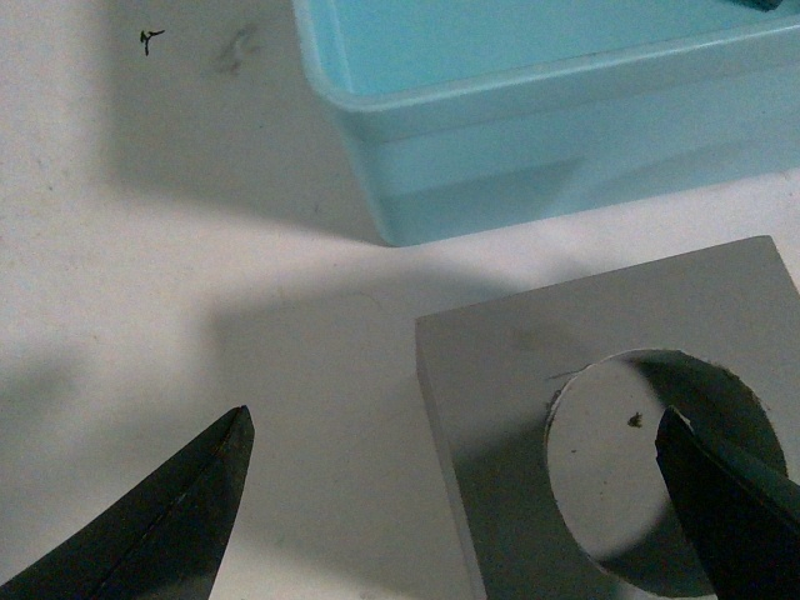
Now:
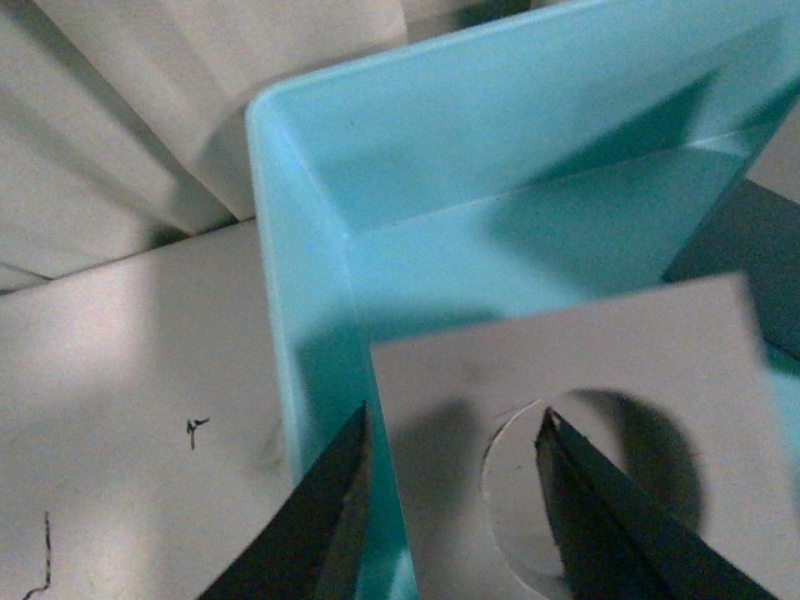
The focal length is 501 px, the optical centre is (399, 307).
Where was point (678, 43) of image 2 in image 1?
out of view
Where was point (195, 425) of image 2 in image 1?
[149, 35]
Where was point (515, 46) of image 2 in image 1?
out of view
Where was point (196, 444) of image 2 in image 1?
[150, 51]
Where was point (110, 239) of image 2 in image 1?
out of view
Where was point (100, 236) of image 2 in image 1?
out of view
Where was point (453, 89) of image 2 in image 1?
out of view
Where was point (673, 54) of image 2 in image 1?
out of view
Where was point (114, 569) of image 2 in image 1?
[61, 151]
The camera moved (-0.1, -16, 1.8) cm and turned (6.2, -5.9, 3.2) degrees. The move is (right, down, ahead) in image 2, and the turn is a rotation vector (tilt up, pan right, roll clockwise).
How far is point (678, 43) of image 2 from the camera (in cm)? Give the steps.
In image 1: out of view, so can't triangulate
Depth by eye ≈ 20.6 cm
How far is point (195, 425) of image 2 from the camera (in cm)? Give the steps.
In image 1: (149, 35)
Lens distortion: small
Without the rotation = (149, 35) rotated by (-6.2, 5.9, -3.2) degrees = (209, 123)
Parallax in y = 123 - 425 = -302 px
Pixels from centre = 123 - 307 = -184 px
Depth = (focal length · move down - pixels from centre · move ahead) / parallax = (501 · (-16) - (-184) · 1.8) / (-302) = (-8016 - (-331.2)) / (-302) = -7684.8 / (-302) = 25.4 cm
